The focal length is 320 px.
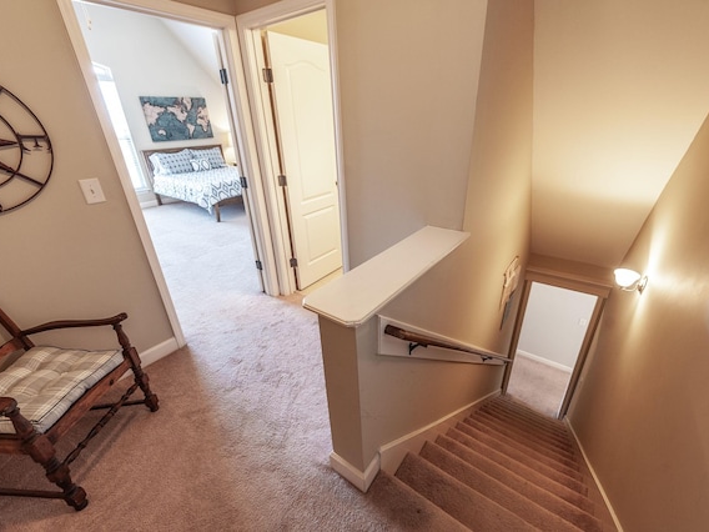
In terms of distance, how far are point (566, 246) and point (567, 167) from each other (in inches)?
49.1

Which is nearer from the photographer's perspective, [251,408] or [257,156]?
[251,408]

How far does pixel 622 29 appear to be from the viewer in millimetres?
1551

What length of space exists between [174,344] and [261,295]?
885mm

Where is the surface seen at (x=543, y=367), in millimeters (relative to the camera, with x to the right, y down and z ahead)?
(2982, 1600, 4983)

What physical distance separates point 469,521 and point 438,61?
1923 mm

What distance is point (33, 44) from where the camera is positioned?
1.44 meters

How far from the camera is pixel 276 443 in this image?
63.9 inches

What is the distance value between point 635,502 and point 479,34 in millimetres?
2135

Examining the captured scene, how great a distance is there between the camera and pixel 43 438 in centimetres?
122

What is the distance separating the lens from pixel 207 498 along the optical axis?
138cm

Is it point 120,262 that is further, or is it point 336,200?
point 336,200

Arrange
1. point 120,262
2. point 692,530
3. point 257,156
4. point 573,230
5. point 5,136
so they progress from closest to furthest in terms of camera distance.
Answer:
point 692,530, point 5,136, point 120,262, point 257,156, point 573,230

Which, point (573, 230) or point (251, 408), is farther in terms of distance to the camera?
point (573, 230)

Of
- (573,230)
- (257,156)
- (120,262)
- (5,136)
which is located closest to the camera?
(5,136)

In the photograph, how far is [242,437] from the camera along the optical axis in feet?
5.45

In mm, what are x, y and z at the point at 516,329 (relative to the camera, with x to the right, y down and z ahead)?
(2048, 796, 4010)

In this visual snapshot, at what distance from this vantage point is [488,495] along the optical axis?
1463 millimetres

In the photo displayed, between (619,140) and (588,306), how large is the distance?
10.8 ft

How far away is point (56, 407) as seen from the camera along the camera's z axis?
1.29 m

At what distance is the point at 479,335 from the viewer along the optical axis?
2.43 meters

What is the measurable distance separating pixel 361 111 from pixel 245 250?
2803 mm

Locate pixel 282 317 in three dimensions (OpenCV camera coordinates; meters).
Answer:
(-0.60, 0.43, 2.68)
